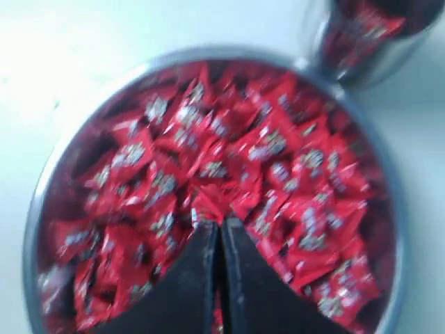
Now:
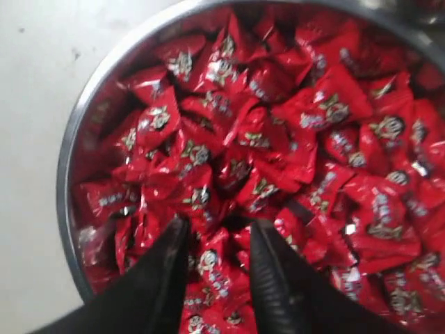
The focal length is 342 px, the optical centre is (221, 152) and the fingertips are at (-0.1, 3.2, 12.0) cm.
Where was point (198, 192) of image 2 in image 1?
[163, 219]
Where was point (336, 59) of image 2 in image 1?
[277, 104]
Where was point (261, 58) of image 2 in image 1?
[222, 102]
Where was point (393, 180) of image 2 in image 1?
[317, 200]
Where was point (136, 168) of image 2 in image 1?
[107, 201]
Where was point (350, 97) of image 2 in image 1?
[286, 132]
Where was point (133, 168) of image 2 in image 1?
[104, 201]
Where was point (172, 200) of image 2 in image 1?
[138, 229]
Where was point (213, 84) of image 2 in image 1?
[182, 125]
